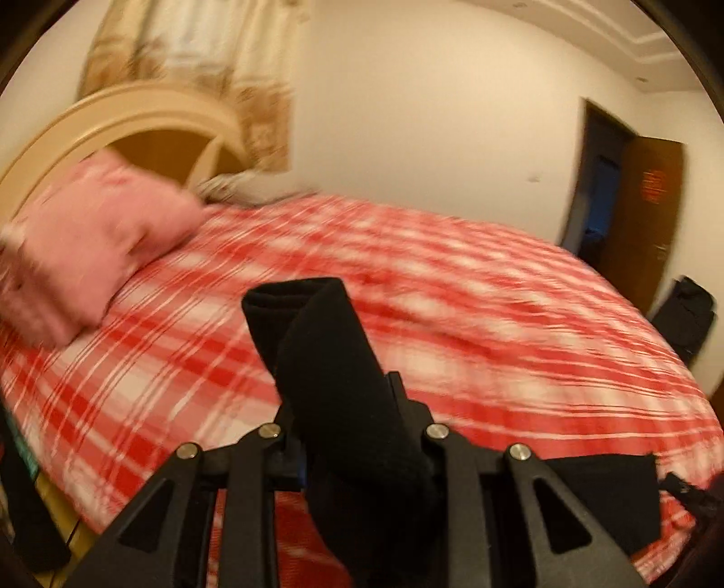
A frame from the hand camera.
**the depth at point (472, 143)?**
70.2 inches.

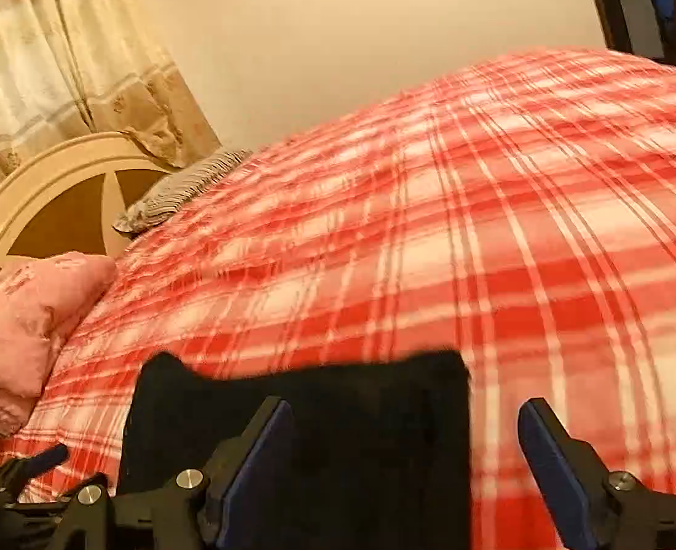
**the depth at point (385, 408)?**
8.4 inches.

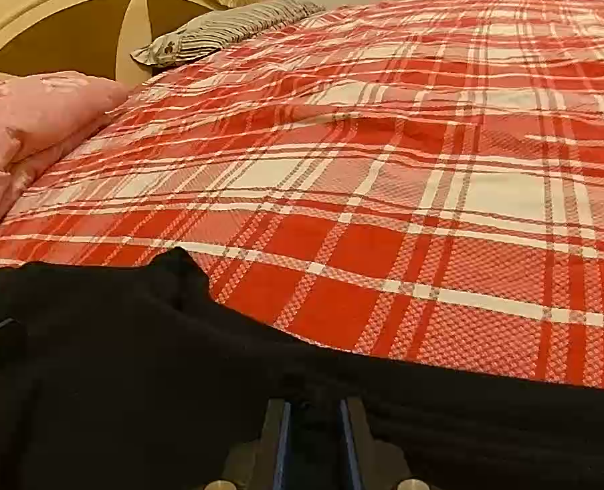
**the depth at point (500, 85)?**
13.3 inches.

